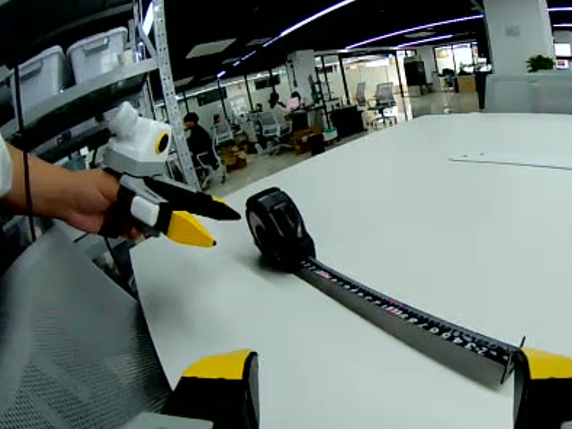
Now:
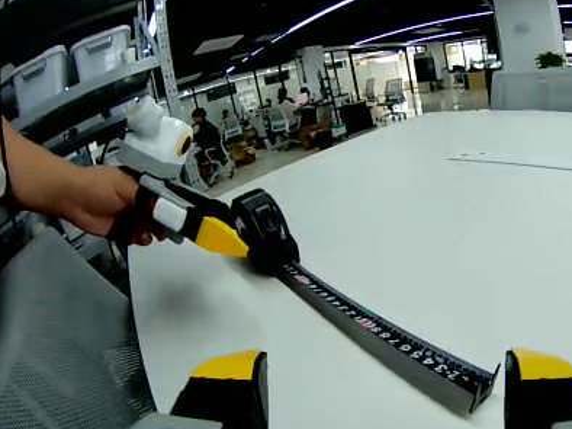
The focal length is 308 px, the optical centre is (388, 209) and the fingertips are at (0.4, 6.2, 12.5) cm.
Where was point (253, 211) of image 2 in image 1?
[271, 209]
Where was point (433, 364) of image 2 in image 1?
[462, 342]
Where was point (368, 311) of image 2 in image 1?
[392, 300]
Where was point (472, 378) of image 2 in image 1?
[500, 353]
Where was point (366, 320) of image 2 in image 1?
[392, 308]
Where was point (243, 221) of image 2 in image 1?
[260, 219]
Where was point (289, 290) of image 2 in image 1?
[308, 284]
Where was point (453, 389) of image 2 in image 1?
[484, 362]
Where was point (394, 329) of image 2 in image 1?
[420, 314]
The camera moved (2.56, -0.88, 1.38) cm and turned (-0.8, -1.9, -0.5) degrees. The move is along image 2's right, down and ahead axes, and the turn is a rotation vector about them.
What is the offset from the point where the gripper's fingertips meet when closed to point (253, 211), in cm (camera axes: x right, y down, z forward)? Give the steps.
In image 1: (271, 209)
Lens distortion: too large to triangulate
Depth by eye ≈ 29.8 cm
Right of the camera ≈ -14.1 cm
Down from the camera ≈ 0.2 cm
From the fingertips = (right, down, depth) − fingertips = (-14.1, 0.2, 29.8) − (0.4, 6.2, 12.5) = (-14.5, -6.0, 17.3) cm
Between the fingers? no
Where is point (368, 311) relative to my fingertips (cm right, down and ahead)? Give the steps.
In image 1: (392, 300)
Lens distortion: small
With the camera's turn undone = (392, 300) rotated by (0.8, 1.9, 0.5) degrees = (401, 296)
Parallax in x = 401 − 368 = 33 px
Pixels from centre = 401 − 388 = 13 px
Depth = (focal length × move right − pixels from centre × move ahead) / parallax = (308 × 2.56 − 13 × 1.38) / 33 = (788.48 − 17.94) / 33 = 770.54 / 33 = 23.3 cm
Right of the camera ≈ -1.6 cm
Down from the camera ≈ 8.0 cm
From the fingertips = (right, down, depth) − fingertips = (-1.6, 8.0, 23.3) − (0.4, 6.2, 12.5) = (-2.0, 1.8, 10.8) cm
Between the fingers? no
